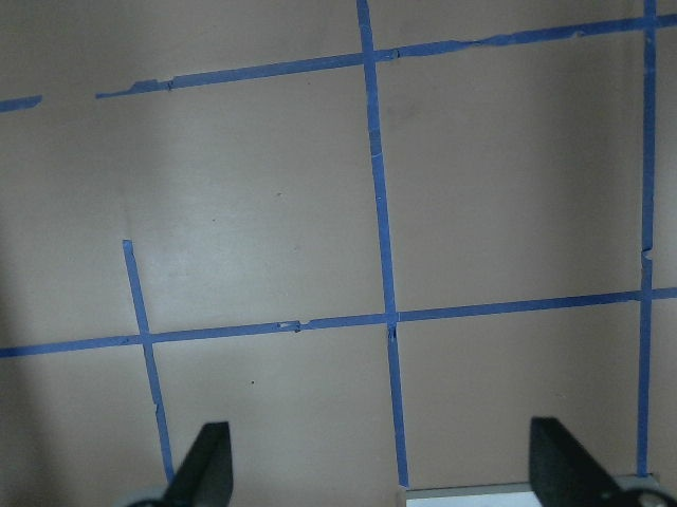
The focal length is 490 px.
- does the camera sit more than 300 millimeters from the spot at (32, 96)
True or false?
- true
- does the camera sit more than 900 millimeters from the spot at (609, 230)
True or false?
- false
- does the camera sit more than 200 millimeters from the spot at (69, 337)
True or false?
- true
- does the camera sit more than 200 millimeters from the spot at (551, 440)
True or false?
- false
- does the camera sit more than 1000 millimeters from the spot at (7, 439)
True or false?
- false
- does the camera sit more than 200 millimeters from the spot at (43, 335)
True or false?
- true
